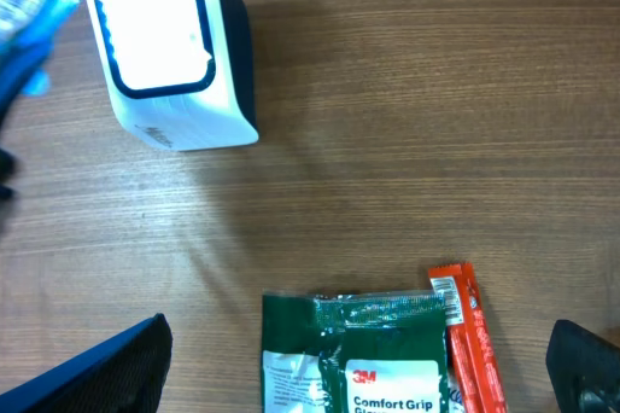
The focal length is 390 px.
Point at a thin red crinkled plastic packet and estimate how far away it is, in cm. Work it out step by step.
Pixel: (452, 278)
Edge pixels: (451, 345), (489, 335)
Size in the image = √((489 − 451)² + (345 − 335)²) = 39 px
Physical size ≈ 2.7 cm
Depth = focal length × physical size ÷ size in the image = 390 × 2.7 ÷ 39 = 27.0 cm
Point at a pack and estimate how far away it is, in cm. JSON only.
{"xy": [354, 347], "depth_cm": 26.1}
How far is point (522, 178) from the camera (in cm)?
28.0
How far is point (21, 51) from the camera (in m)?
0.182
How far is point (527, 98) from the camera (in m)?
0.285
